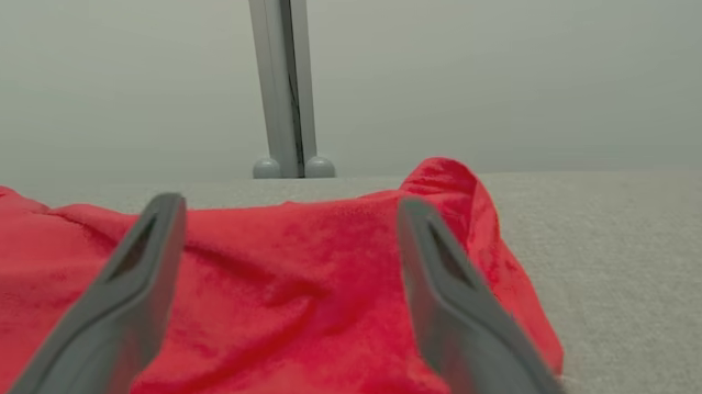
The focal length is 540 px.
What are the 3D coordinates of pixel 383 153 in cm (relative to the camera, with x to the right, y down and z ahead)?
(3.9, -5.7, 68.9)

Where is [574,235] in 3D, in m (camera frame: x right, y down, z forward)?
(0.129, 0.022, 0.326)

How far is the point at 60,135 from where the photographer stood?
0.692 m

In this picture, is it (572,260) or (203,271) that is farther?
(572,260)

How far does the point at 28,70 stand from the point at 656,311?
71.2cm

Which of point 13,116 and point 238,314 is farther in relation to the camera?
point 13,116

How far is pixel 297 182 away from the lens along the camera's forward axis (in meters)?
0.409

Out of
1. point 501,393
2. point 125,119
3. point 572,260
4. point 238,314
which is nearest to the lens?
point 501,393

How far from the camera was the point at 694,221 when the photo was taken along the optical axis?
0.340 meters

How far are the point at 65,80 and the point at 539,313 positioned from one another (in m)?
0.641

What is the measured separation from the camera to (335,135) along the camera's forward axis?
2.232ft

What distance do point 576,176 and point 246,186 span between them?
0.242 metres

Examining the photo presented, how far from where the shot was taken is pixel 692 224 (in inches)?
13.18

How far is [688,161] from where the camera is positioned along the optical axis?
2.205 ft

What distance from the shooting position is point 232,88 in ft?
2.135

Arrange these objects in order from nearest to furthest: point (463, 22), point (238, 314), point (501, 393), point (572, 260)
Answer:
point (501, 393) < point (238, 314) < point (572, 260) < point (463, 22)

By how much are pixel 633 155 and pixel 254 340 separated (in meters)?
0.596

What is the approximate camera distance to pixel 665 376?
0.232m

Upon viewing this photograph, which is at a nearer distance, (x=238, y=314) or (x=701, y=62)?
(x=238, y=314)

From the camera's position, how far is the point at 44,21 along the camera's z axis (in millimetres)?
615

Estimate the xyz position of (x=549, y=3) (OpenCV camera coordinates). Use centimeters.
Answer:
(21.1, -20.8, 58.9)

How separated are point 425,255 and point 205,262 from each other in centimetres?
16.2

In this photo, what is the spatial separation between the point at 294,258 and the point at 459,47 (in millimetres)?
455
